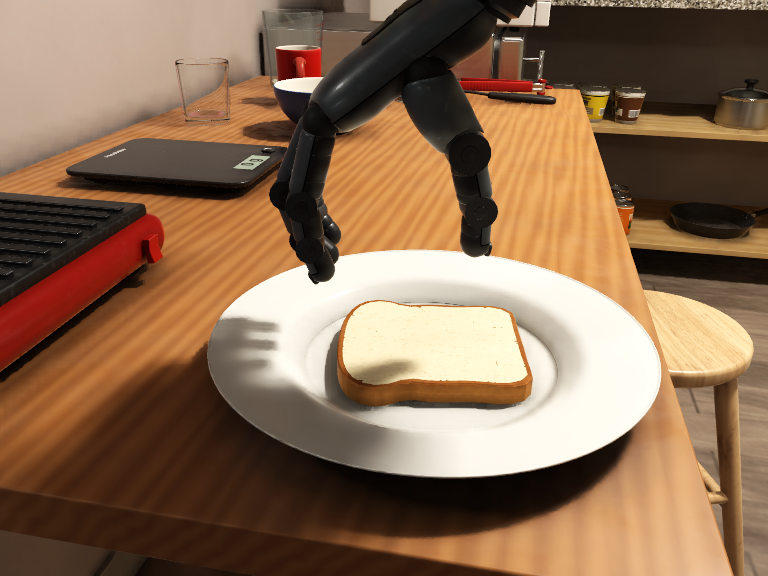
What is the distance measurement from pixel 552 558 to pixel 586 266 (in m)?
0.34

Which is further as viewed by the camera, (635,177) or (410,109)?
(635,177)

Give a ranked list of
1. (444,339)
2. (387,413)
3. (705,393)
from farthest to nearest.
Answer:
1. (705,393)
2. (444,339)
3. (387,413)

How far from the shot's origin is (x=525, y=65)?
2.70 meters

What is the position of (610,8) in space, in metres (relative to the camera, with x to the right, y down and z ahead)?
(0.840, -1.036, 2.558)

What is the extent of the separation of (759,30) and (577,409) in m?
2.66

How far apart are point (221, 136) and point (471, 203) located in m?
0.72

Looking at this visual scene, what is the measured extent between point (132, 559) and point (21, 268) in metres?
0.93

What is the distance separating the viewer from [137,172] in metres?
0.77

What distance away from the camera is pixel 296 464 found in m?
0.35

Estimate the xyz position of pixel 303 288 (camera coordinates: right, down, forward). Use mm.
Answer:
(-57, 0, 490)

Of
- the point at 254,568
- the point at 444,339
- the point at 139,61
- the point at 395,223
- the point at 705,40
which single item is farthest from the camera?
the point at 705,40

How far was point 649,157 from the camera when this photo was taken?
2750 mm

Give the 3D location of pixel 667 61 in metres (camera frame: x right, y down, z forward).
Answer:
(1.066, -0.851, 2.593)

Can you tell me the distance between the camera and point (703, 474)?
4.037 ft

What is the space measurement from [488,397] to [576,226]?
33.9 centimetres

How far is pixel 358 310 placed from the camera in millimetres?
466

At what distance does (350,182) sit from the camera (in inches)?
31.63

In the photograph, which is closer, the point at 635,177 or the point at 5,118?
the point at 5,118

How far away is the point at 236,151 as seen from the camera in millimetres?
856

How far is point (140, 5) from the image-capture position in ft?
3.54

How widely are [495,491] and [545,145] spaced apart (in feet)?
2.41

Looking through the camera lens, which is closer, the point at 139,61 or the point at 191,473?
the point at 191,473
